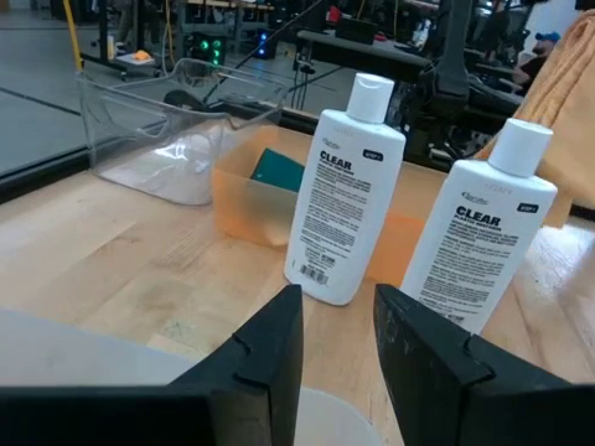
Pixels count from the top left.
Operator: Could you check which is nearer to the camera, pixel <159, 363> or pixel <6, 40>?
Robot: Pixel <159, 363>.
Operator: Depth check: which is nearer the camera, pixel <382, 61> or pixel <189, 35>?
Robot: Pixel <382, 61>.
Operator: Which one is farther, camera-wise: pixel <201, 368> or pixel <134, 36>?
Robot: Pixel <134, 36>.
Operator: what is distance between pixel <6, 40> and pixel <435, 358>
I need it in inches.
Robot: 230.4 inches.
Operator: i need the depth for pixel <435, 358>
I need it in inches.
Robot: 2.7 inches.
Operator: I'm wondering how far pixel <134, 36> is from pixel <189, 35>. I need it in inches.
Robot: 28.6 inches.
